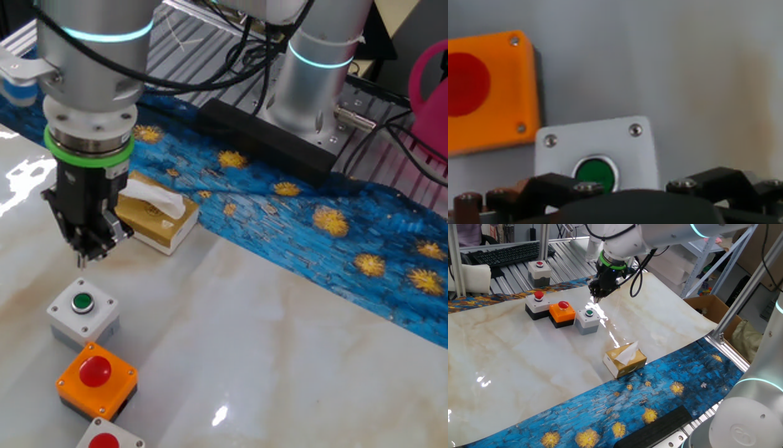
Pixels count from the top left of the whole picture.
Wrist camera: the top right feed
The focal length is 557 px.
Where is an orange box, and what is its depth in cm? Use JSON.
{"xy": [471, 90], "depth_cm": 34.4}
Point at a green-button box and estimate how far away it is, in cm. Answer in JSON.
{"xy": [595, 162], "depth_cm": 33.1}
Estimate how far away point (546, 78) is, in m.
0.432
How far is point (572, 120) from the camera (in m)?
0.423
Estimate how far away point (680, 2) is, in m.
0.445
